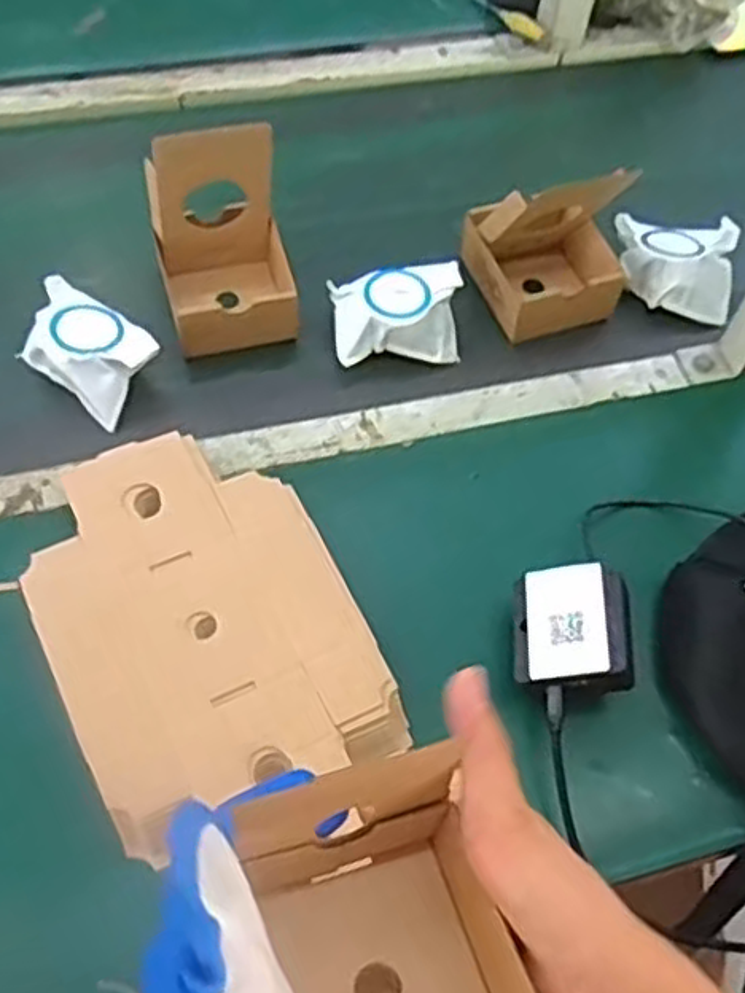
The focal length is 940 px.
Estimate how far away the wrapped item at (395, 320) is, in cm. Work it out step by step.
Endpoints: (327, 286), (463, 286)
Physical size ≈ 11.3 cm
Size in the image = 463 − 327 = 136 px
Distance from the camera = focal length × physical size / size in the image = 940 × 11.3 / 136 = 78.1 cm
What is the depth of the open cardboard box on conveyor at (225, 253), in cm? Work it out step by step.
Endpoints: (200, 129), (236, 352)
Physical size ≈ 17.8 cm
Size in the image = √((236 − 200)² + (352 − 129)²) = 226 px
Distance from the camera = focal length × physical size / size in the image = 940 × 17.8 / 226 = 74.0 cm
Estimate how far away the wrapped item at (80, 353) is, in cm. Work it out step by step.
Endpoints: (42, 282), (157, 355)
Physical size ≈ 10.7 cm
Size in the image = √((157 − 42)² + (355 − 282)²) = 136 px
Distance from the camera = focal length × physical size / size in the image = 940 × 10.7 / 136 = 74.0 cm
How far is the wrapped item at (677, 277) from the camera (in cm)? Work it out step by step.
Endpoints: (615, 231), (741, 231)
Physical size ≈ 10.9 cm
Size in the image = 741 − 615 = 126 px
Distance from the camera = focal length × physical size / size in the image = 940 × 10.9 / 126 = 81.3 cm
